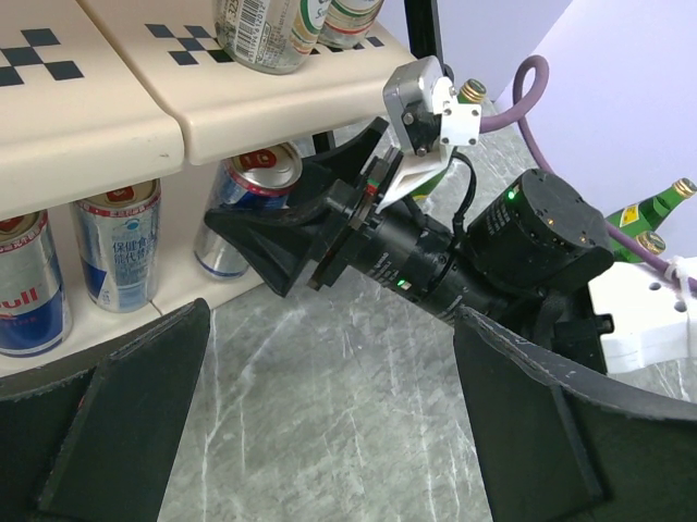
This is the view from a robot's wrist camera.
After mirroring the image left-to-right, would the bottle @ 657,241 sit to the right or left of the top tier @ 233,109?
left
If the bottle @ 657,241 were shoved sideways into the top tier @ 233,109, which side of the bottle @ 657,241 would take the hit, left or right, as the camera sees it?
left
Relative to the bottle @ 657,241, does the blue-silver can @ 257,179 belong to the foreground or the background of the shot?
the foreground
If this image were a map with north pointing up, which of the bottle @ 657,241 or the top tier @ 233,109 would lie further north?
the top tier
